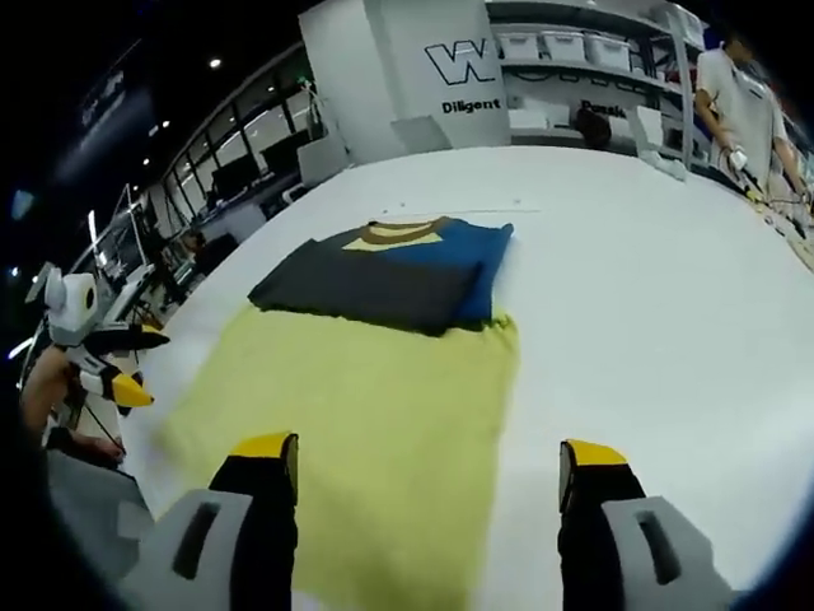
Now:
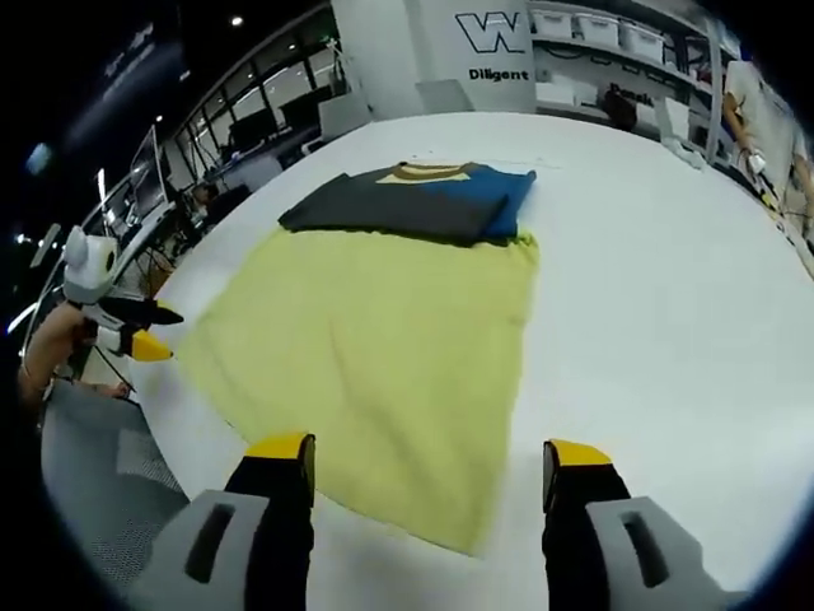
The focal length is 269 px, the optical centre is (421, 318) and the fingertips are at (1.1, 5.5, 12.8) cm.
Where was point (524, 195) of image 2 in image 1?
[501, 256]
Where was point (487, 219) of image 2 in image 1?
[459, 298]
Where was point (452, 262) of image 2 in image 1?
[422, 355]
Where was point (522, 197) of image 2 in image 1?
[498, 260]
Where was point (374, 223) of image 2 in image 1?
[339, 306]
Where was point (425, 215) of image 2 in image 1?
[392, 296]
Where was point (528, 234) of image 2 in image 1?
[504, 315]
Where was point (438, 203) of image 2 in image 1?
[405, 278]
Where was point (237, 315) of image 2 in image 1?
[212, 405]
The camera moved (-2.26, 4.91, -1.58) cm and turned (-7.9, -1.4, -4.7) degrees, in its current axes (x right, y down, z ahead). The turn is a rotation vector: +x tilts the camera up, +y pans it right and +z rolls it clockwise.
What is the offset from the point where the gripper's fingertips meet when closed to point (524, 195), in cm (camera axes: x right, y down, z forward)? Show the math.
Match in image 1: (501, 256)
Lens distortion: too large to triangulate
Depth by eye ≈ 27.1 cm
Right of the camera ≈ 11.9 cm
Down from the camera ≈ -14.2 cm
From the fingertips = (right, down, depth) - fingertips = (11.9, -14.2, 27.1) - (1.1, 5.5, 12.8) = (10.8, -19.7, 14.3) cm
Is that point where the fingertips would close? no
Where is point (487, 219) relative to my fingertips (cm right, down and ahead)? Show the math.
Match in image 1: (459, 298)
Lens distortion: too large to triangulate
Depth by eye ≈ 24.5 cm
Right of the camera ≈ 6.5 cm
Down from the camera ≈ -9.7 cm
From the fingertips = (right, down, depth) - fingertips = (6.5, -9.7, 24.5) - (1.1, 5.5, 12.8) = (5.4, -15.2, 11.7) cm
Is that point where the fingertips would close? no
